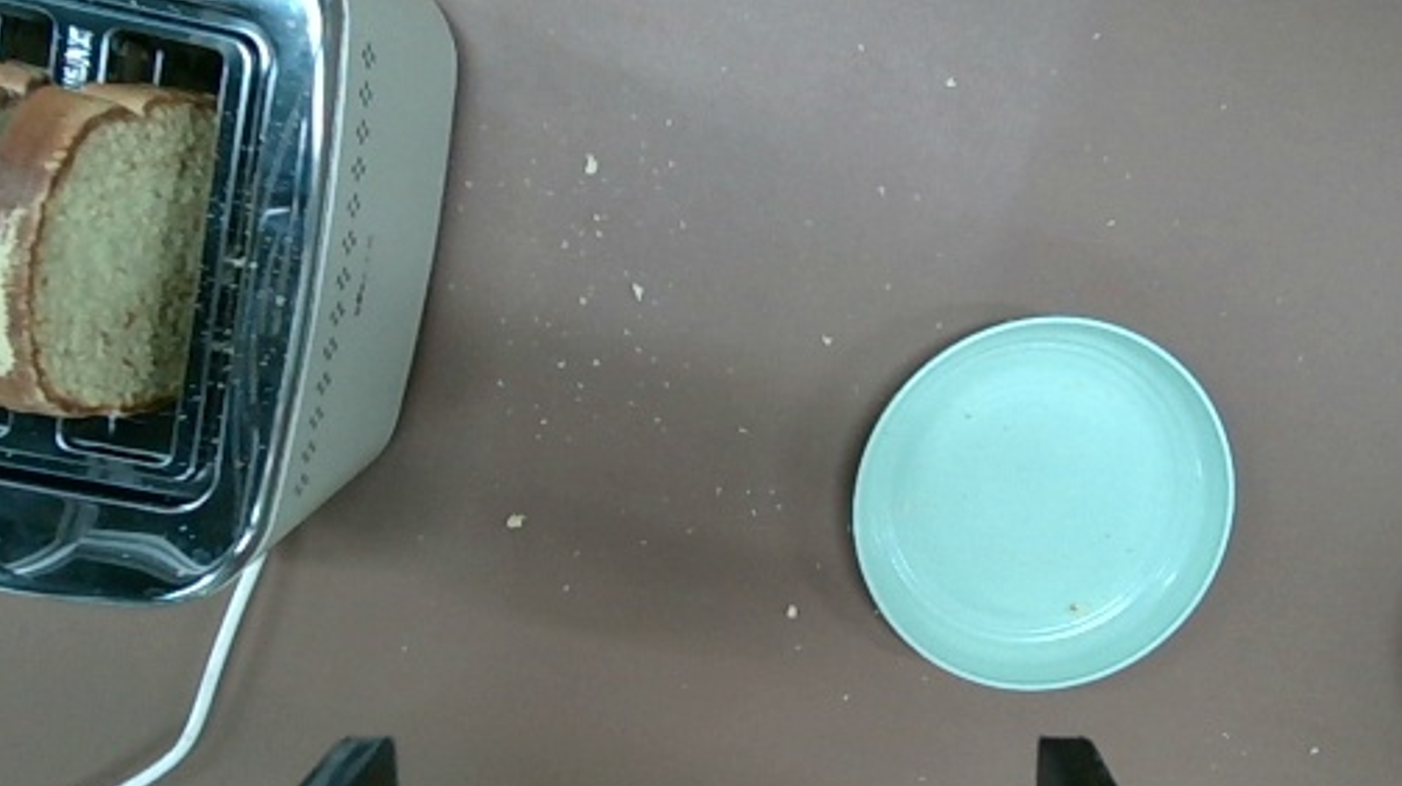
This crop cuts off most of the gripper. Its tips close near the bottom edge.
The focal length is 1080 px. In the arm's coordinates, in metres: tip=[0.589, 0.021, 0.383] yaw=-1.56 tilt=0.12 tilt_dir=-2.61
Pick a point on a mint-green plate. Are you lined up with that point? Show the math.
Mint-green plate: pixel (1043, 500)
Spot straight below the gripper: (722, 324)
Error right in the picture ≈ 0.165 m
Error up in the picture ≈ -0.098 m
Picture right, in the arm's axes = (cos(yaw), sin(yaw)) = (cos(-1.56), sin(-1.56)) = (0.011, -1.000)
Picture up, in the arm's axes = (-sin(yaw), cos(yaw)) = (1.000, 0.011)
Move = error right · picture right + error up · picture up = 0.165 · (0.011, -1.000) + (-0.098) · (1.000, 0.011) = (-0.096, -0.166) m
Goal = tip + move = (0.589, 0.021) + (-0.096, -0.166) = (0.493, -0.145) m
Distance to move = √((-0.096)² + (-0.166)²) = 0.192 m
Lined up (within 0.02 m)? 0.192 ≥ 0.02, so no
